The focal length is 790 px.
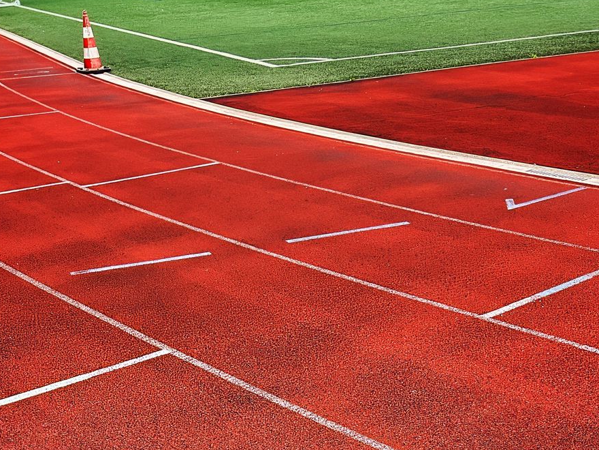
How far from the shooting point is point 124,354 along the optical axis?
212 inches

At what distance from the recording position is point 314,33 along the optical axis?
21039 mm

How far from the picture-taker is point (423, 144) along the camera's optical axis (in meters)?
10.6

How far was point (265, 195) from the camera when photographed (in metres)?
8.75

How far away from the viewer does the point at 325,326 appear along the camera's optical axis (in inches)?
226

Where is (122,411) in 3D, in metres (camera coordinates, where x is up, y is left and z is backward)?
(-1.12, 1.06, -4.70)

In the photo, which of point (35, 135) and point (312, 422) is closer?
point (312, 422)

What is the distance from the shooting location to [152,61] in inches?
715

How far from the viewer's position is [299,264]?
6.89 meters

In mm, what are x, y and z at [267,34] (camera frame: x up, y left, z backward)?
(5066, 846, -21137)

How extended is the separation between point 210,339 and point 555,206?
4.20 meters

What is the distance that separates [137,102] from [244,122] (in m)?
2.77

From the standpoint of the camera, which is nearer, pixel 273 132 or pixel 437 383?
pixel 437 383

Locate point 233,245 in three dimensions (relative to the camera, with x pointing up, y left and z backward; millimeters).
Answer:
(-187, 614, -7380)

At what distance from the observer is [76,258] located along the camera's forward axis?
23.4ft

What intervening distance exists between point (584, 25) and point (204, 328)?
18.0 meters

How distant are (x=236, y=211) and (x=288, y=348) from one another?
3.08 meters

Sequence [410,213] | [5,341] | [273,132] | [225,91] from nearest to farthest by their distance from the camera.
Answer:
[5,341]
[410,213]
[273,132]
[225,91]

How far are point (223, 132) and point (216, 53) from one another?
7555mm

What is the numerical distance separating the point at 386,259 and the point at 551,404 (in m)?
2.43

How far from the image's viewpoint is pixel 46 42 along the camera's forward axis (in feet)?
73.8

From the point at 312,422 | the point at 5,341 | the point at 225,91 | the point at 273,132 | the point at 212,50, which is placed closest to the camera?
the point at 312,422
